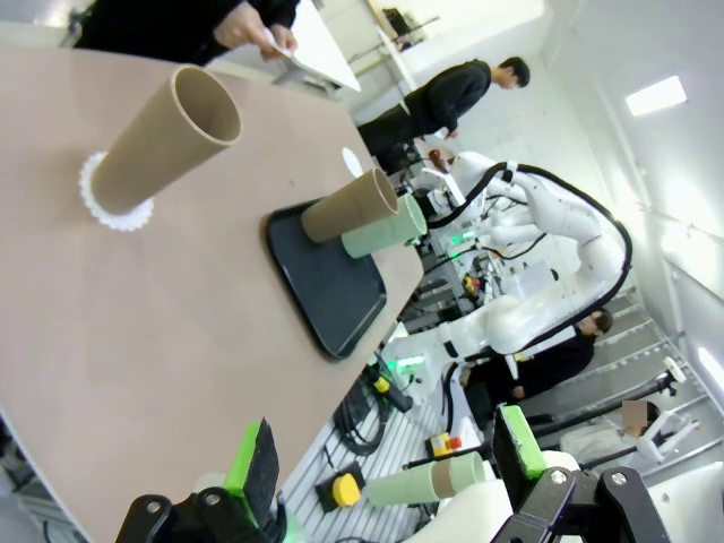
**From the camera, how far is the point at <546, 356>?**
2.64 meters

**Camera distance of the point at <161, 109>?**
0.29 meters

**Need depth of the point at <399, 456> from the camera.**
1.01 meters

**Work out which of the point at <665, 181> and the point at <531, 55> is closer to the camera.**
the point at <665, 181>

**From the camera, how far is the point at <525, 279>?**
2.60 meters

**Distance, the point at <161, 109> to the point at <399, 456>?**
0.98 meters

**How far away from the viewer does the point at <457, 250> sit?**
2.60 meters

